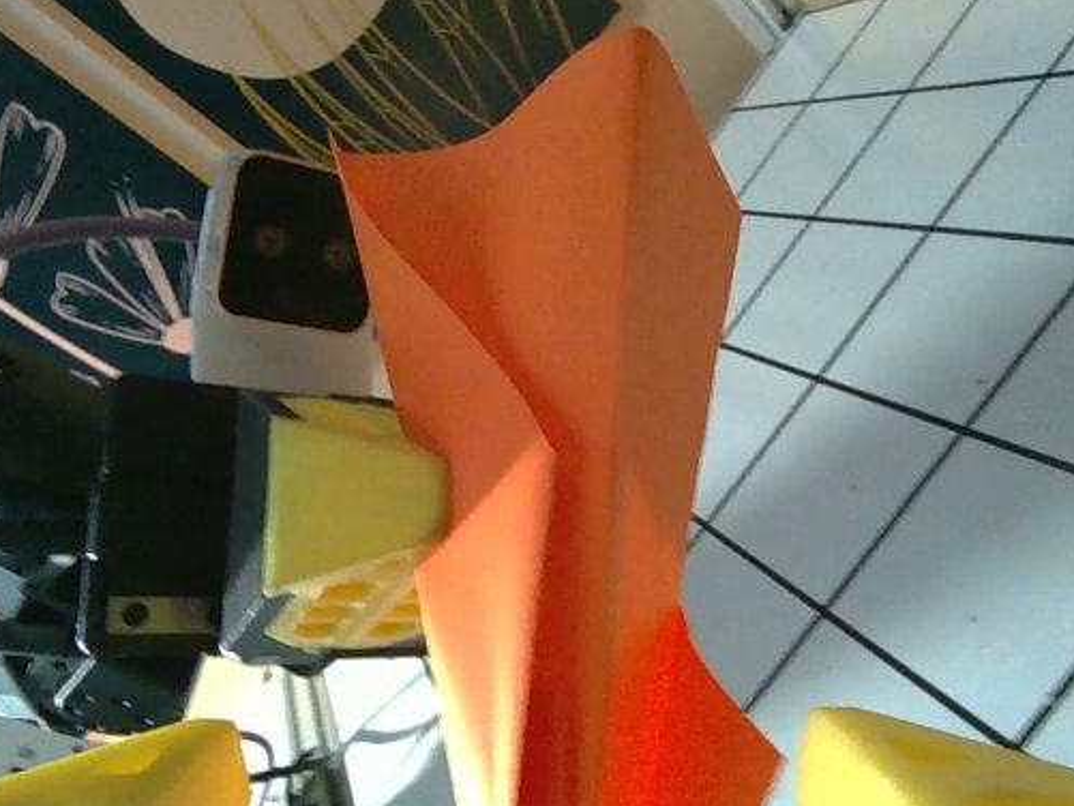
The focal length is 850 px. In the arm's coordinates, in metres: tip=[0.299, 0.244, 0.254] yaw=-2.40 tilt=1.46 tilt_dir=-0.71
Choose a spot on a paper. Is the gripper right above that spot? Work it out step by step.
Paper: pixel (564, 459)
Going straight down, the gripper lands: below the picture
Offset right in the picture ≈ 0.009 m
Offset up in the picture ≈ 0.047 m
Picture right, in the arm's axes = (cos(yaw), sin(yaw)) = (cos(-2.40), sin(-2.40)) = (-0.737, -0.675)
Picture up, in the arm's axes = (-sin(yaw), cos(yaw)) = (0.675, -0.737)
Move = offset right × picture right + offset up × picture up = 0.009 × (-0.737, -0.675) + 0.047 × (0.675, -0.737) = (0.025, -0.041) m
Target = tip + move = (0.299, 0.244) + (0.025, -0.041) = (0.324, 0.203) m
Distance to move = √(0.025² + (-0.041)²) = 0.048 m
Lined up (within 0.02 m)? 0.048 ≥ 0.02, so no
